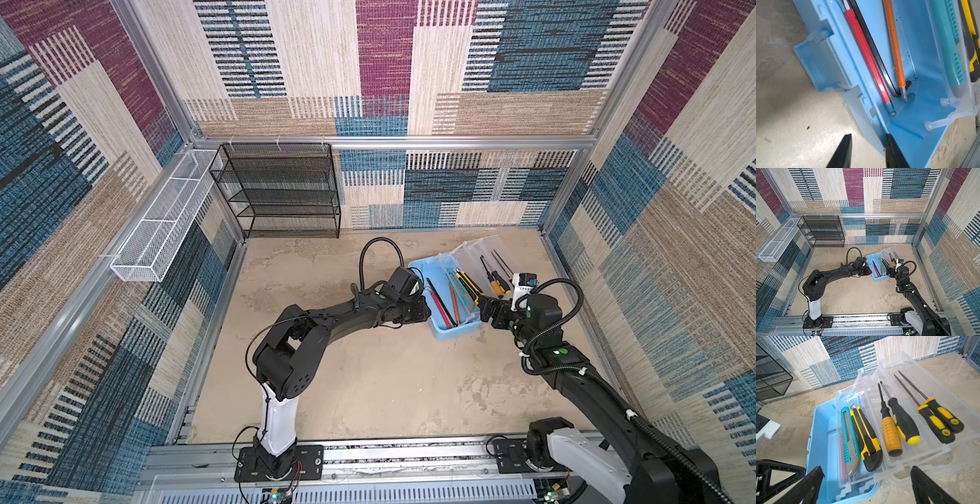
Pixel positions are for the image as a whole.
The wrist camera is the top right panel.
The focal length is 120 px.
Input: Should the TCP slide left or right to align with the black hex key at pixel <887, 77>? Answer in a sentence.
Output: From the hand's current position, the black hex key at pixel <887, 77> is to the right.
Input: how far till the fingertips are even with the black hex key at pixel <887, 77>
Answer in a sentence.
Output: In the pointing direction, the distance still to close between the jaws and the black hex key at pixel <887, 77> is 88 millimetres.
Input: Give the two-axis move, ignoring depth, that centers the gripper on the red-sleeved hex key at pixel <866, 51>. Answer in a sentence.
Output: Centering the claw on the red-sleeved hex key at pixel <866, 51> means moving it 0 millimetres to the left and 41 millimetres up.
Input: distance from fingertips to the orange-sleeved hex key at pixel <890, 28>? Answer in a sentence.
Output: From the fingertips, the distance to the orange-sleeved hex key at pixel <890, 28> comes to 135 millimetres.
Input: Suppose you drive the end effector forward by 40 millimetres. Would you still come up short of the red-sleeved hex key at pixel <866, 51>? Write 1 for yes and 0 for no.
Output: 1
